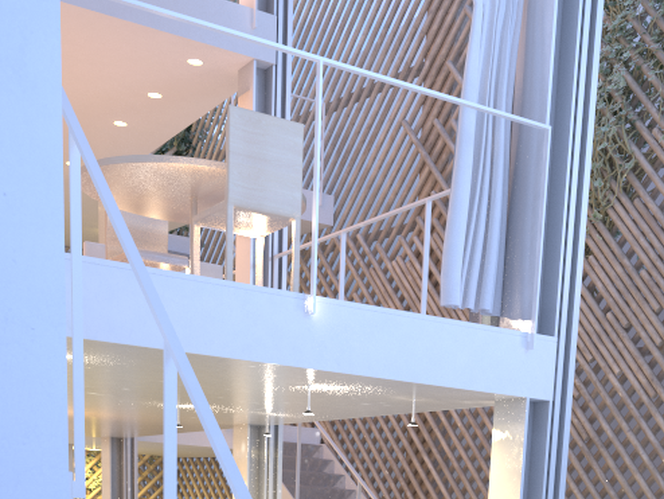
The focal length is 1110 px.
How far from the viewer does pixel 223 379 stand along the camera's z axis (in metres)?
3.18

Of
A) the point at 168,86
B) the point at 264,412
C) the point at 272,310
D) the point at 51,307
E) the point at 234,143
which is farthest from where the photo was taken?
the point at 168,86

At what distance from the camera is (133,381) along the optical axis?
3373 mm

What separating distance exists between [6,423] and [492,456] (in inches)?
106

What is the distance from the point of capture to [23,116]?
65 centimetres

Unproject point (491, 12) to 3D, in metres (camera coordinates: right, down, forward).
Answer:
(0.42, -0.55, 3.37)

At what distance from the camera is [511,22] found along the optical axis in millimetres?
3386

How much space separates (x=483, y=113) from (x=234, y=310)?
949 millimetres

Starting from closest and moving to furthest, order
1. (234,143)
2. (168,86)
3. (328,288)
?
(234,143) → (168,86) → (328,288)

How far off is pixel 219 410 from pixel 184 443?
8.54ft

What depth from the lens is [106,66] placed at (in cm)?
522

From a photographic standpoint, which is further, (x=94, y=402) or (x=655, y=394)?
(x=655, y=394)

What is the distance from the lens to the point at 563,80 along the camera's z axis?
11.0 ft

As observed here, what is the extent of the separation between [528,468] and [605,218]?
2539mm

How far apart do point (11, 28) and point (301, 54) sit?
2.27 metres

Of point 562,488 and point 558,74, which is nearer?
point 562,488

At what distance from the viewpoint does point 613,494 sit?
507cm

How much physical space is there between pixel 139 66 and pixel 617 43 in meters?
2.03

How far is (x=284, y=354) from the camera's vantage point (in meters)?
2.79

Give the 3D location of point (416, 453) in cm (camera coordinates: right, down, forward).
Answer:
(46, 105, 646)

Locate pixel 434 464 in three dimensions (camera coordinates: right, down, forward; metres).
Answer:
(0.55, 1.09, 6.34)

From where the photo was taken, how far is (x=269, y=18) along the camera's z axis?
5.05m

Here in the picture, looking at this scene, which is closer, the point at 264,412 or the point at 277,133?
the point at 277,133
